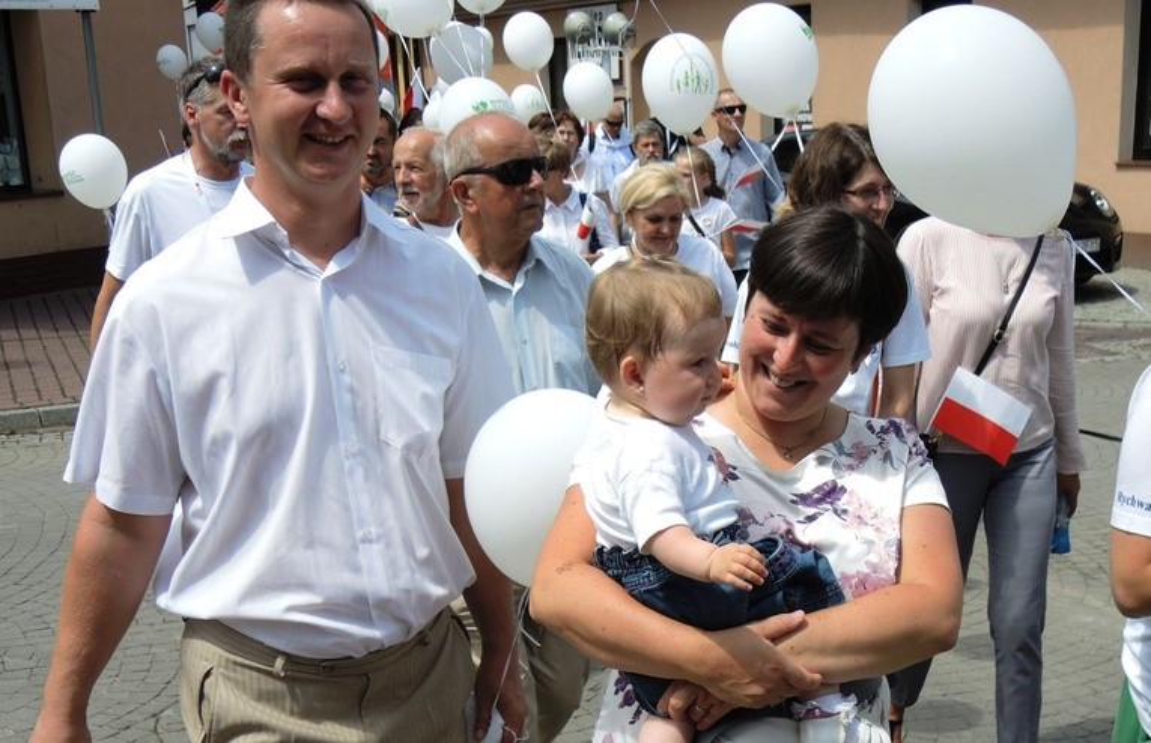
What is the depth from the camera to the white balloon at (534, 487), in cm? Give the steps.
Edges: (577, 390), (508, 578)
True size across the view: about 39.1 cm
Size in pixels = sqrt((577 - 508)^2 + (578 - 390)^2) = 200 px
Focal length: about 1310 px
Depth = focal length * true size / size in pixels = 1310 * 39.1 / 200 = 256.1 cm
